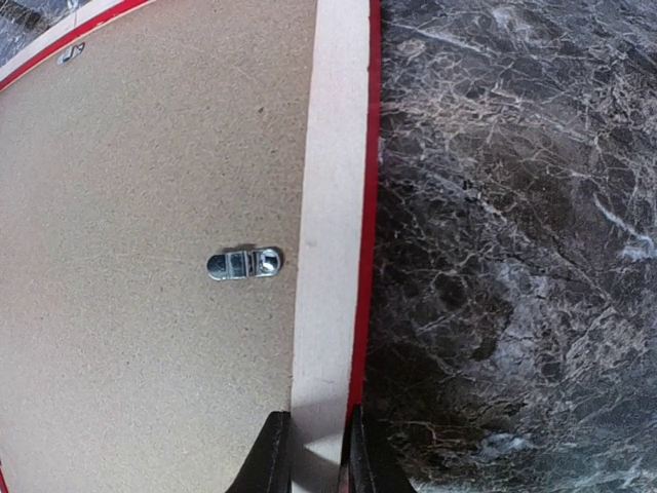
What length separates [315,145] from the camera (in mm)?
96

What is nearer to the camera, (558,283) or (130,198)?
(558,283)

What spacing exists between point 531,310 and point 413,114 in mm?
68

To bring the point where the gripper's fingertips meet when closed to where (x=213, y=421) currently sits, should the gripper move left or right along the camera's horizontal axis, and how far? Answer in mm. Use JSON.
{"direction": "left", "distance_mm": 39}

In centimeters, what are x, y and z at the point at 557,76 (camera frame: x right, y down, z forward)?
(7.5, -5.4, 8.4)

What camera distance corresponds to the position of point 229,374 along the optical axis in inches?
4.40

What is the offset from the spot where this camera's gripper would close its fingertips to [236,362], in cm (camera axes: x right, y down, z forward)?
(-2.8, -1.4, 1.8)

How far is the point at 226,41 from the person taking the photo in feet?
0.391

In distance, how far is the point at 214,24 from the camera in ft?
0.398

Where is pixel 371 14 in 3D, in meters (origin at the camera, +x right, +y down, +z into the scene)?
(0.017, -0.075, 0.095)

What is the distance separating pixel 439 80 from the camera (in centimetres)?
9.6

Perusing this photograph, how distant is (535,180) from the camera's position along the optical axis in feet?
0.287

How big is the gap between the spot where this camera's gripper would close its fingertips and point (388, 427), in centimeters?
2.3

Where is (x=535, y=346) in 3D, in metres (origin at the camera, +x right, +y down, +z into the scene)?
(0.063, 0.029, 0.086)

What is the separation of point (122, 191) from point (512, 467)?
17.7 cm

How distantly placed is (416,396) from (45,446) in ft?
0.739

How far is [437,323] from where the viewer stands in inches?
3.78

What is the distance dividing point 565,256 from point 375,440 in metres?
0.073

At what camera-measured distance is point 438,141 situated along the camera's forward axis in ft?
0.318

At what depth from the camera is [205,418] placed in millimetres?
113

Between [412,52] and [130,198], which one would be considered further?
[130,198]

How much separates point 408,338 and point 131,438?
0.127 metres

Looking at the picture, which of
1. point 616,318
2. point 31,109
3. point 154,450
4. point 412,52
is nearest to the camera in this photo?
point 616,318

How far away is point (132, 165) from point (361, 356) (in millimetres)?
114

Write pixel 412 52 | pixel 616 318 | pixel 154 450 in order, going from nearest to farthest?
pixel 616 318, pixel 412 52, pixel 154 450

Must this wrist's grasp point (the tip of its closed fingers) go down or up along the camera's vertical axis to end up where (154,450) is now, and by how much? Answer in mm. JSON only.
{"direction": "down", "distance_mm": 34}

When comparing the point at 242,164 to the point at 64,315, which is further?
the point at 64,315
